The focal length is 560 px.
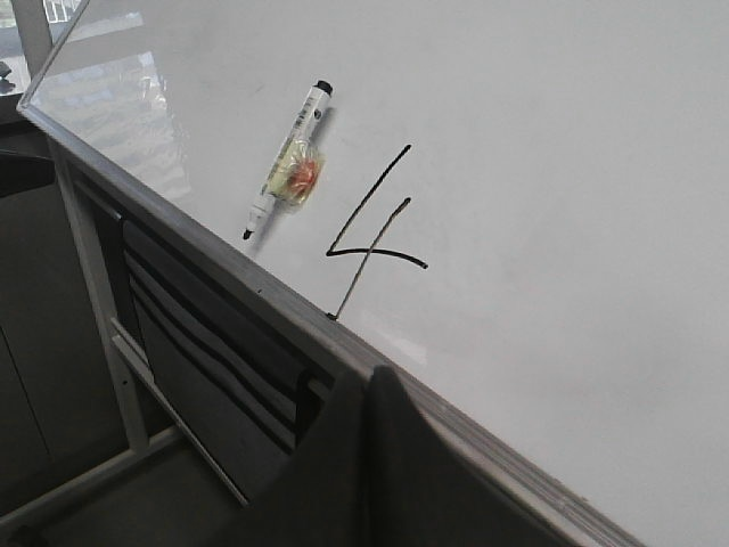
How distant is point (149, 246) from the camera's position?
58.8 centimetres

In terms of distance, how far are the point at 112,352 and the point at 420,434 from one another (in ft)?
3.71

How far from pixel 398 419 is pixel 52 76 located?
0.84m

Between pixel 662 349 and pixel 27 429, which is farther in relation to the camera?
pixel 27 429

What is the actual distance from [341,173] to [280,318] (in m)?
0.11

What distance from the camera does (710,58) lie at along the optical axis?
28.1 cm

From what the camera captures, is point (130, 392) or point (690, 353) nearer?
point (690, 353)

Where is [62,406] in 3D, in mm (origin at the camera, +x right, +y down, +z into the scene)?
(-599, 282, 1099)

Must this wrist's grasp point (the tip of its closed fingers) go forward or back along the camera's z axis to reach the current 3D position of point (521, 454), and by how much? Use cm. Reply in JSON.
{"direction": "forward", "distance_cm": 16.5}

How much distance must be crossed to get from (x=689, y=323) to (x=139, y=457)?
4.225 feet

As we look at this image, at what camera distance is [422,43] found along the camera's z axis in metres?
0.40

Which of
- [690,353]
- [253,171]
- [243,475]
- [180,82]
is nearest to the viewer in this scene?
[690,353]

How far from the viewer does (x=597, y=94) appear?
12.28 inches

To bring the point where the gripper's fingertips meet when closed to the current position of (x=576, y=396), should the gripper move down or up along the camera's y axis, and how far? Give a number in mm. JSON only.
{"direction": "down", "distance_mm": 34}

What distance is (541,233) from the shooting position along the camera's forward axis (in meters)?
0.31

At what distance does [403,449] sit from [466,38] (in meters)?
0.35

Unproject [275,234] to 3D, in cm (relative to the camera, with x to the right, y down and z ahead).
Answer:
(-7.2, -2.1, 42.7)

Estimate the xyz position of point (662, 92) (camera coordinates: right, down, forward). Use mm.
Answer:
(151, -87, 291)

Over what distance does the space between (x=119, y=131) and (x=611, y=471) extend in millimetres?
575

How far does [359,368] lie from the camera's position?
0.34 meters

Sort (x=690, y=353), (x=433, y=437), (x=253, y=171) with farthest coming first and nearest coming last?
(x=253, y=171) > (x=690, y=353) > (x=433, y=437)

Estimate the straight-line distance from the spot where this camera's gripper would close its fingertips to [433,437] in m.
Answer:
0.03

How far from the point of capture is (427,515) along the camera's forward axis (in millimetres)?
65

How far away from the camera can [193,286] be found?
0.53 meters

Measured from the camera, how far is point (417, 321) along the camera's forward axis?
336 mm

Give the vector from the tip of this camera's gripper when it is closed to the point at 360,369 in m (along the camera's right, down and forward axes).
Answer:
(-0.006, 0.033, 0.218)

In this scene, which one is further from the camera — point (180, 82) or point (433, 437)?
point (180, 82)
